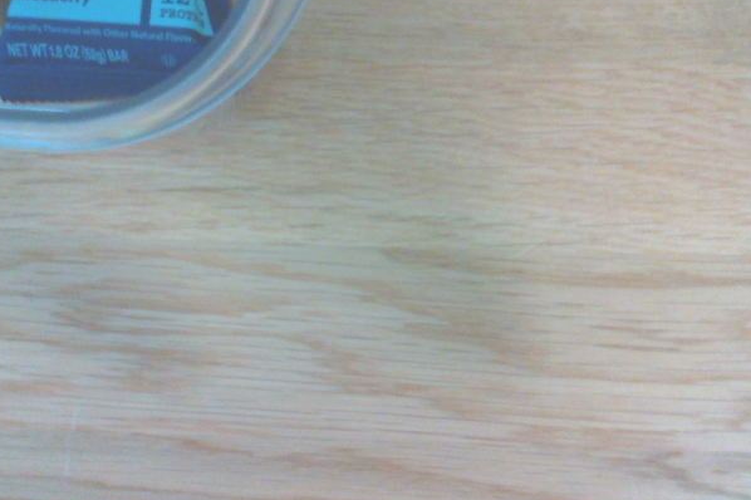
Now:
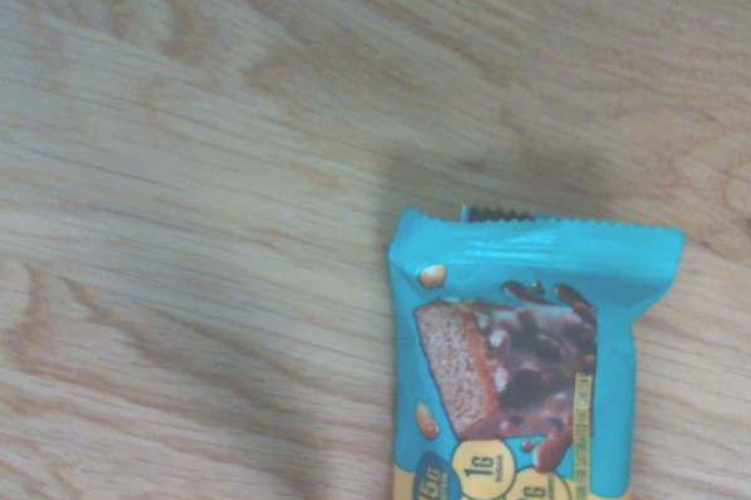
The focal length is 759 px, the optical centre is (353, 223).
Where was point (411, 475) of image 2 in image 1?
out of view
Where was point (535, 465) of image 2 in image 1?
out of view
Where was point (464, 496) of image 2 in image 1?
out of view
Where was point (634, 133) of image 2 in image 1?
out of view
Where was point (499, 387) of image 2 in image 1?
out of view
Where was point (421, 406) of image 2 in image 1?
out of view
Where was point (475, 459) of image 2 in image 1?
out of view
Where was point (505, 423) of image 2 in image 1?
out of view
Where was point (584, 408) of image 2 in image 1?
out of view
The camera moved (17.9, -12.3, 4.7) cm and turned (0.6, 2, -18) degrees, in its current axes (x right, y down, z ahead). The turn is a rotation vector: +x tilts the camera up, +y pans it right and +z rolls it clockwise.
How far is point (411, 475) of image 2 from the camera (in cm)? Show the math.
Match in image 1: out of view, so can't triangulate
Depth by eye ≈ 14.5 cm
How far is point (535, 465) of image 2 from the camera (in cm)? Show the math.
Match in image 1: out of view, so can't triangulate
Depth by eye ≈ 13.7 cm
